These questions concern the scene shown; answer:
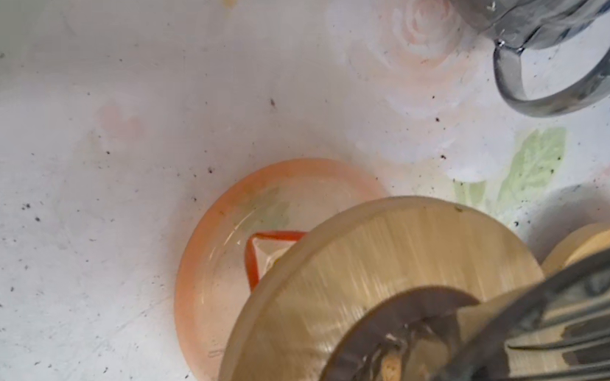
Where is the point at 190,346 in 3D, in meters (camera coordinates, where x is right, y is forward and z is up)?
(-0.046, 0.206, -0.060)

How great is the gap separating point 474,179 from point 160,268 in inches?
5.90

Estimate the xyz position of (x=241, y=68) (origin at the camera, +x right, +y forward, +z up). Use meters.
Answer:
(-0.024, 0.200, 0.044)

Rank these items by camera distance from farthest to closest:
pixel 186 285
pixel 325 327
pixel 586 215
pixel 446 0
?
pixel 586 215 → pixel 446 0 → pixel 186 285 → pixel 325 327

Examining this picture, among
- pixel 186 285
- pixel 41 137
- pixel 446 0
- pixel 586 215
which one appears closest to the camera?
pixel 41 137

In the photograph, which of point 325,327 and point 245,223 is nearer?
point 325,327

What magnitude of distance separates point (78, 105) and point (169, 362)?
9.8 cm

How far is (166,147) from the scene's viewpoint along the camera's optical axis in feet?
0.639

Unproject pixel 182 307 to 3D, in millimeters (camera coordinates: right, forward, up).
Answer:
(-48, 203, -45)

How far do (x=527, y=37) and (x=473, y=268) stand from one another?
12.5 centimetres

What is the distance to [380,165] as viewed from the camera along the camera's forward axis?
22.3 centimetres

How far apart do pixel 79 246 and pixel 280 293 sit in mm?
111

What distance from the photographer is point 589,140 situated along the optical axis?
0.856 feet

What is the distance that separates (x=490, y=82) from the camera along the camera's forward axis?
236 mm

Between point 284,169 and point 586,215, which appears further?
point 586,215

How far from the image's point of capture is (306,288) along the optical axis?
0.110 meters

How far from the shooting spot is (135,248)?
19.6cm

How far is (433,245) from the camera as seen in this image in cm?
12.0

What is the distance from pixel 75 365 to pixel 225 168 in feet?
0.293

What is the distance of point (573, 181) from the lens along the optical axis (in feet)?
0.857

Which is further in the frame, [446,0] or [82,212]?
[446,0]

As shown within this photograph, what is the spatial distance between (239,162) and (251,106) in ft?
0.070

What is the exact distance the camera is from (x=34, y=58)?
0.179 m
